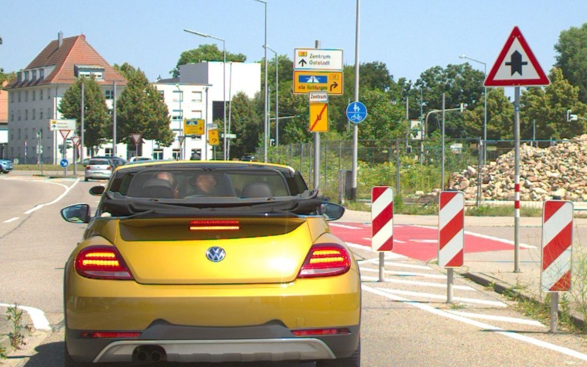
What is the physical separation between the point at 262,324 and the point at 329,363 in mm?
444

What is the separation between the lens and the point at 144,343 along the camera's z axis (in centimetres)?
1006

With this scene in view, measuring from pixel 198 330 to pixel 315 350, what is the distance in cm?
66

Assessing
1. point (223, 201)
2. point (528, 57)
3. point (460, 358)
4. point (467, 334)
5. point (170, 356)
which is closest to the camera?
point (170, 356)

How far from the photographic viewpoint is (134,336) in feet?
32.9

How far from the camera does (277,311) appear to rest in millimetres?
10045

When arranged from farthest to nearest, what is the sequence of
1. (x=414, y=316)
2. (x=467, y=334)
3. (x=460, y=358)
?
(x=414, y=316), (x=467, y=334), (x=460, y=358)

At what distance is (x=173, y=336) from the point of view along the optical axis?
392 inches

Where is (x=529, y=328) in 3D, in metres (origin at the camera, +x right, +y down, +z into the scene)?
(2.01, 1.23, 15.52)

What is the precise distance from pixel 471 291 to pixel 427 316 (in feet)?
9.97

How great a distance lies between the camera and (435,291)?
19.6 meters

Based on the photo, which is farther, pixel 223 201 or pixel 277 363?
pixel 223 201

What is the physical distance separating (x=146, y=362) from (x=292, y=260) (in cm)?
98

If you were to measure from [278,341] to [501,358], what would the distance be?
3632mm

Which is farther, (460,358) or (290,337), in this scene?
(460,358)

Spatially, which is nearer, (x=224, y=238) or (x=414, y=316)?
(x=224, y=238)

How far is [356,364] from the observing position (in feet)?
33.5

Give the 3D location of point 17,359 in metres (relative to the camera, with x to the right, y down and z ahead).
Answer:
(-1.97, 1.25, 13.18)

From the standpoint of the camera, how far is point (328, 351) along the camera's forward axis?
1019 centimetres

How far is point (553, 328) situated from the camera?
51.1 ft

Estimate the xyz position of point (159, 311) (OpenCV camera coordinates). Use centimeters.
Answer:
(-73, 69, 1000)

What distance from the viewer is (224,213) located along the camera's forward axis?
34.7 feet

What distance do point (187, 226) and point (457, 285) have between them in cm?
1084
